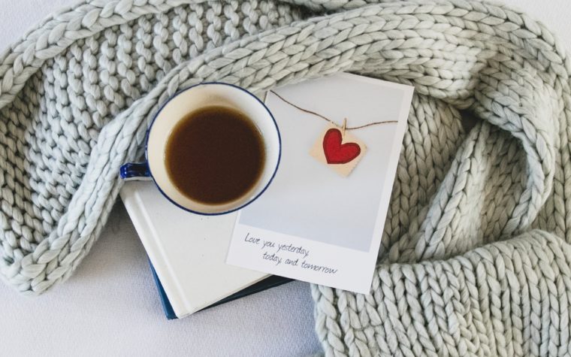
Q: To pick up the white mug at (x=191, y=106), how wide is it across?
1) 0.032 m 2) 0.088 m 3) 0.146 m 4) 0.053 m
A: 2
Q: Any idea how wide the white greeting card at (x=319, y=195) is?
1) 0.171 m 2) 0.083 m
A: 2
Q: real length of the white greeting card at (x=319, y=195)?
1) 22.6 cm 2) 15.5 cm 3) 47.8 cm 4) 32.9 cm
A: 2
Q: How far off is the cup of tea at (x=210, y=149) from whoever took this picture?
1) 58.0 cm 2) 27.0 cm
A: 1
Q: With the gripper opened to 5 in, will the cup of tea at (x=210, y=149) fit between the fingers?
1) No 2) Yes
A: 2
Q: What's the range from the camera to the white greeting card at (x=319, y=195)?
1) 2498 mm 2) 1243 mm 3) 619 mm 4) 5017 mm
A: 3
